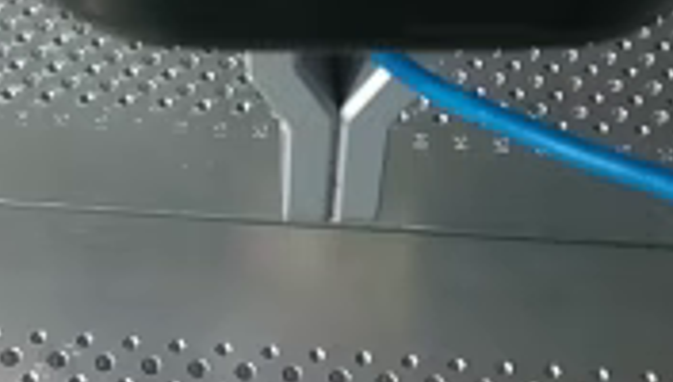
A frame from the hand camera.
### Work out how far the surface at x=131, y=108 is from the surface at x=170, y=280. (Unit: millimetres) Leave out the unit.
106

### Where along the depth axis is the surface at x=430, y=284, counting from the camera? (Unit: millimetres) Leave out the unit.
529

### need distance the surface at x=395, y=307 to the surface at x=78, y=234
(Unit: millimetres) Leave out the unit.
148

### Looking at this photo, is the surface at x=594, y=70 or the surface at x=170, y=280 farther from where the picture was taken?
surface at x=594, y=70

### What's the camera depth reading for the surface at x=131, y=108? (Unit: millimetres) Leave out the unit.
578

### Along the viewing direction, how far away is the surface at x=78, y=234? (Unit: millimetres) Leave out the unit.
529

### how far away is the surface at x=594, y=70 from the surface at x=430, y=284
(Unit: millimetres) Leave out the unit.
168

